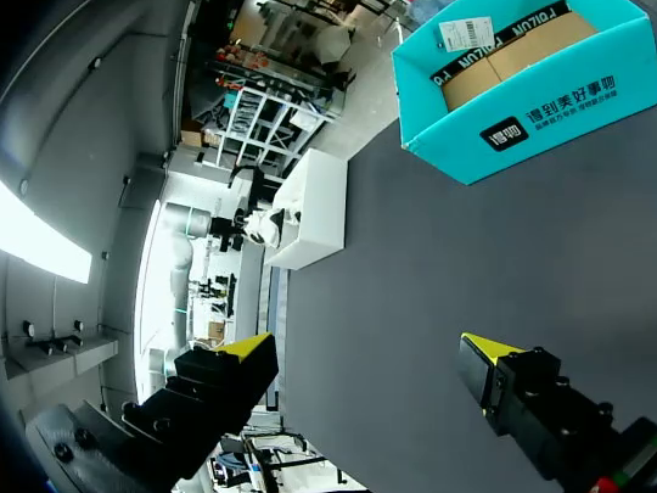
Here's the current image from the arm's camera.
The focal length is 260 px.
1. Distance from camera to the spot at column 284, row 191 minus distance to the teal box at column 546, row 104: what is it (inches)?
32.2 inches.
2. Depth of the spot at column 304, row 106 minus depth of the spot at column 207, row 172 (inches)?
-51.9 inches.
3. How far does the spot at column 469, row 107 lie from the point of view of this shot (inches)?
9.1 inches.
